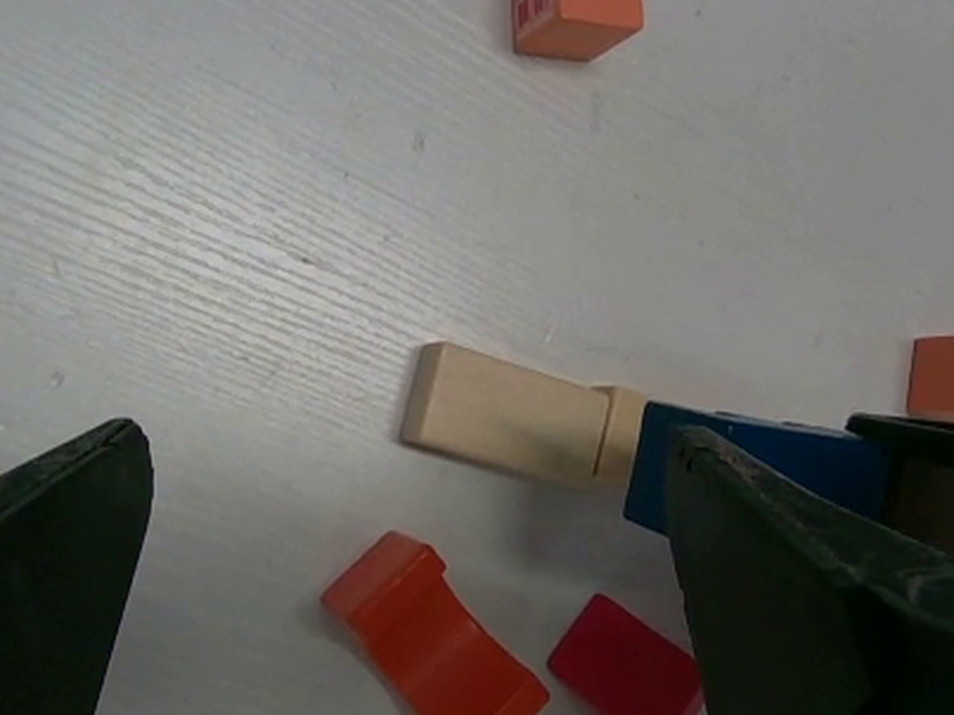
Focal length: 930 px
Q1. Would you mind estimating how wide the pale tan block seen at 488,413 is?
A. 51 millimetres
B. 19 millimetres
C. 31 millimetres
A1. C.

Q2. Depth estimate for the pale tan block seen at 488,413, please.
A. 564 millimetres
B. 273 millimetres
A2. B.

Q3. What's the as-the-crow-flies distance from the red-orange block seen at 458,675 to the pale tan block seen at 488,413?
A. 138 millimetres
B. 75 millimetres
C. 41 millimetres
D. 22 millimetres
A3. B.

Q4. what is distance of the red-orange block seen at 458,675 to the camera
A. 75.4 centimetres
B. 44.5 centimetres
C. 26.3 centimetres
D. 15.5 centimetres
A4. C.

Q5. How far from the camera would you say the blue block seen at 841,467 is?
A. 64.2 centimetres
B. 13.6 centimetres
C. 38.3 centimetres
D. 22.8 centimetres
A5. D.

